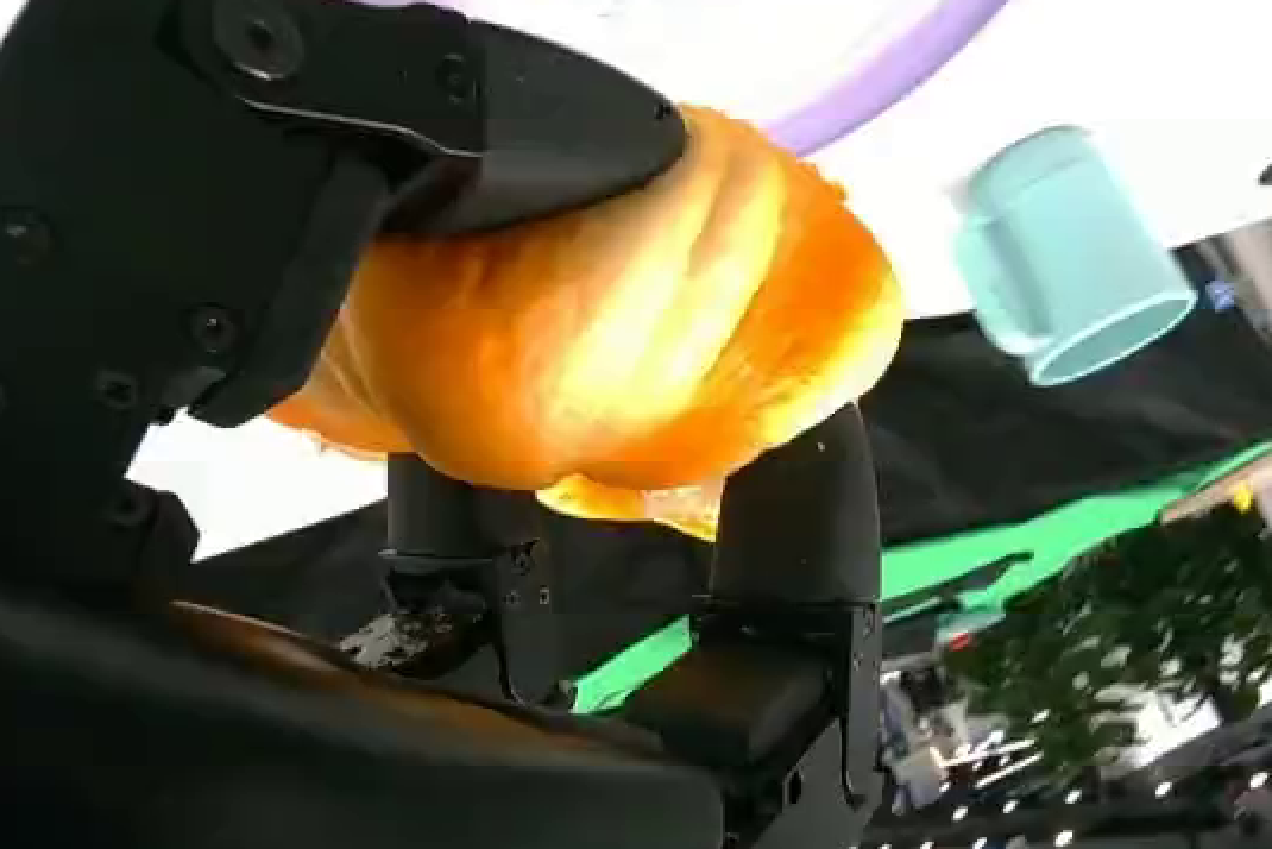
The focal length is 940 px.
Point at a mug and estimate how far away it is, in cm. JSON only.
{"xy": [1075, 286], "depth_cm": 39.8}
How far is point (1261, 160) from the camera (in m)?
0.547
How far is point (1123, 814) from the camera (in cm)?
438.2
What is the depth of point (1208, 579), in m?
3.684
